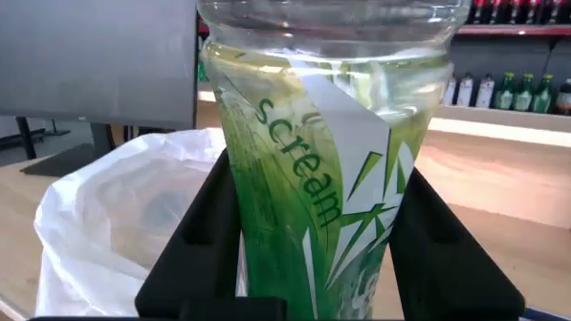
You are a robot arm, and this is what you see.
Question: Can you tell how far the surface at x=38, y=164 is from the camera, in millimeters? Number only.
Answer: 724

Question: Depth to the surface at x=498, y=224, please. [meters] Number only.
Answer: 0.496

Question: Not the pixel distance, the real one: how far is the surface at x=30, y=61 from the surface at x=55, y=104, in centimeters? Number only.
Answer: 11.0

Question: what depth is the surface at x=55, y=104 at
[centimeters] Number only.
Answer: 70.0

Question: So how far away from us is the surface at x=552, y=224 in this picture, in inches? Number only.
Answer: 19.5

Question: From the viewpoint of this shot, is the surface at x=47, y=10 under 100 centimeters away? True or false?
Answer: true

